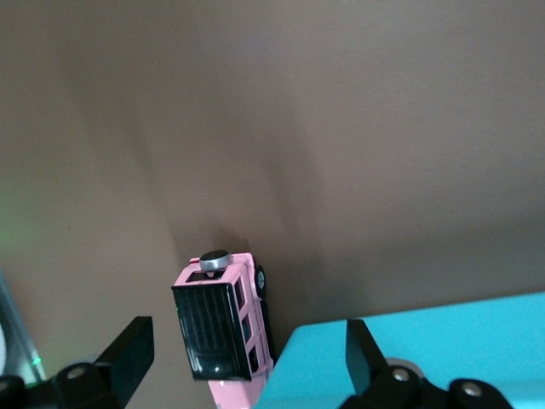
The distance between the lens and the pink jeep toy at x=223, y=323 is 19 centimeters.
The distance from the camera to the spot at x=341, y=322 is 23 centimeters.
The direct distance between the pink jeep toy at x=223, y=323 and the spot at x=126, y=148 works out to 15 centimeters.
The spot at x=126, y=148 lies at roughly 25 centimeters from the camera.
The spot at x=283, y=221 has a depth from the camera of 23 centimeters.
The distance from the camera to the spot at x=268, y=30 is 21 centimeters.
